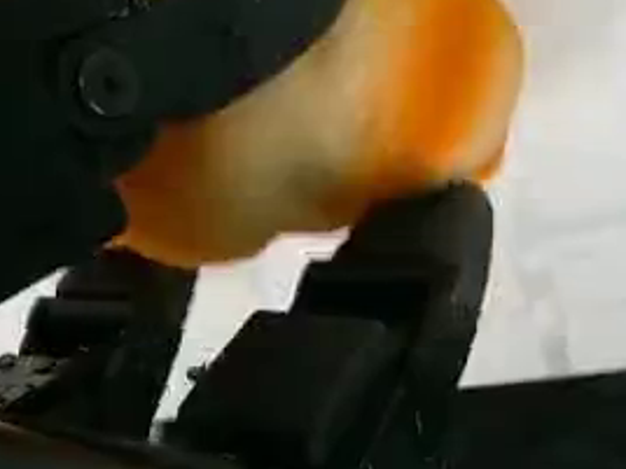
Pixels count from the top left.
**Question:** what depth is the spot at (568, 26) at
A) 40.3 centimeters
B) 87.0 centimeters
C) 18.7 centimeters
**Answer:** C

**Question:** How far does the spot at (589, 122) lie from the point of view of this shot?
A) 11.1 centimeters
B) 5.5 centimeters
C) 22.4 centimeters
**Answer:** C

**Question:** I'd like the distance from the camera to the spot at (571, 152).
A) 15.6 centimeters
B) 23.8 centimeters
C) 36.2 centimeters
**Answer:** B

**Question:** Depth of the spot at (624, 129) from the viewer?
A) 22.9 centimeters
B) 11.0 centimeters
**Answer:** A

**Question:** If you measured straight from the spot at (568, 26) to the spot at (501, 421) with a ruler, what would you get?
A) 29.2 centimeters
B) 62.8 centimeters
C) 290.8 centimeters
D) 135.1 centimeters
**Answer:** B

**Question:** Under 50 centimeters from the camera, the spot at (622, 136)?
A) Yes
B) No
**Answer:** A

